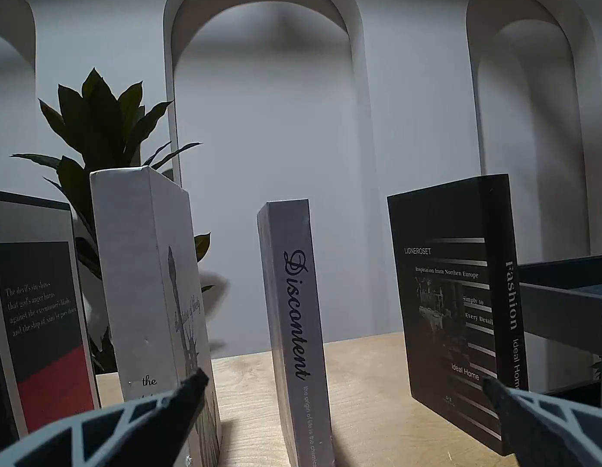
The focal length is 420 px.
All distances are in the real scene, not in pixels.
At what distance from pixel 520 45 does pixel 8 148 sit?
2.453 m

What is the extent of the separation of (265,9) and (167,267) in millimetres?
1880

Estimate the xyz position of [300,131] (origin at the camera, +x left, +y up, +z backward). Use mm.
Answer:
(11, 456, -1893)

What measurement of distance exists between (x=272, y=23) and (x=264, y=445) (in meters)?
1.869

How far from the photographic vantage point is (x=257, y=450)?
41.1 centimetres

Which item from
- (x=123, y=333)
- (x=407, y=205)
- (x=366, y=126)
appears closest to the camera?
(x=123, y=333)

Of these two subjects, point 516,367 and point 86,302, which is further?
point 86,302

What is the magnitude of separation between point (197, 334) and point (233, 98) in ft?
5.299

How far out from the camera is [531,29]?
6.874 ft

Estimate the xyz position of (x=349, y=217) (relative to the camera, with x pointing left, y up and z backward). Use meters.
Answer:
(-0.209, 0.081, -1.906)

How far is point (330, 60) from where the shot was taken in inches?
75.65

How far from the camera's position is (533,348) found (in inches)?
80.18

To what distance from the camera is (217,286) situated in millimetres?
1829

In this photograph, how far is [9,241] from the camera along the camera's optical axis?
0.315 metres

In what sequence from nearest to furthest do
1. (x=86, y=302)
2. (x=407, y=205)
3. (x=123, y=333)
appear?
(x=123, y=333) < (x=407, y=205) < (x=86, y=302)

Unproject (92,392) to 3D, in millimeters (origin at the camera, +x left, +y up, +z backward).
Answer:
(217, -159, -422)

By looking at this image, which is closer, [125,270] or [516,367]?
[125,270]

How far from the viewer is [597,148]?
2.000 metres

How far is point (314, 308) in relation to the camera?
30.7 cm

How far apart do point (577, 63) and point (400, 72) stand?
1.145 metres

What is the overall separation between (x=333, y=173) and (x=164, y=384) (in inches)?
65.86

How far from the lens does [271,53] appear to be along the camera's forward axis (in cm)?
188.7

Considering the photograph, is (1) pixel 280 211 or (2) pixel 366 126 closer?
(1) pixel 280 211
